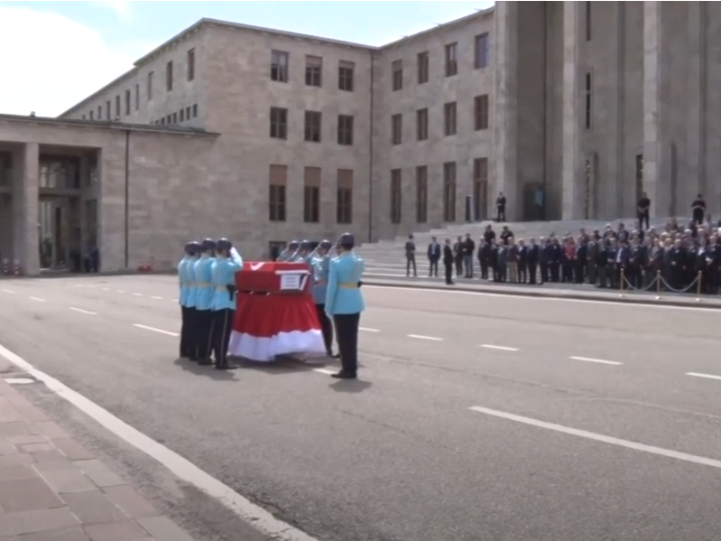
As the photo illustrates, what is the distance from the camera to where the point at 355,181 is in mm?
59071

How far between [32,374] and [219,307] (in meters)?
2.59

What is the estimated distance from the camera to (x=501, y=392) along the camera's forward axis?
10015mm

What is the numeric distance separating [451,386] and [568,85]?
3376 centimetres

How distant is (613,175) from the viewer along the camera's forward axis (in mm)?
41562

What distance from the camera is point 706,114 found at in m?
37.2

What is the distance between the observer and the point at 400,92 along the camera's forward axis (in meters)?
57.3

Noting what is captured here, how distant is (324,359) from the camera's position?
1311 cm

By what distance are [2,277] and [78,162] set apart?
406 inches

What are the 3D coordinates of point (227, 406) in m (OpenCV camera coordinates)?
(-1.41, 1.45, 9.63)

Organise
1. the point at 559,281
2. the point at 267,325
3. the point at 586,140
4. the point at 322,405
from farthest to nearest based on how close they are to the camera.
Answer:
the point at 586,140 → the point at 559,281 → the point at 267,325 → the point at 322,405

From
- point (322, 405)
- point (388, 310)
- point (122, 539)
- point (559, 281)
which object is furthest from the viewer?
point (559, 281)

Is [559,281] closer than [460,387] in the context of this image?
No

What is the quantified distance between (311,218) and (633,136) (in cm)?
2309

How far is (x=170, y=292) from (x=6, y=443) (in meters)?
23.7

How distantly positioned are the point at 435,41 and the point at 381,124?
7.34 meters

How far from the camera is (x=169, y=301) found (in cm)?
2645

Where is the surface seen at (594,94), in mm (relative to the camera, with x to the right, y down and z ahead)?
(11255, -8479, 42569)

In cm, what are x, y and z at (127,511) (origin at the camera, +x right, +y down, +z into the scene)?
(-148, 154, 578)

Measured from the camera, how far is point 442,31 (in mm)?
53174

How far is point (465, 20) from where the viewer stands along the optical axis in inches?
2021

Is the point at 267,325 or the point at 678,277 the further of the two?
the point at 678,277

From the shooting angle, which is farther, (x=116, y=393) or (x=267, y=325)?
(x=267, y=325)
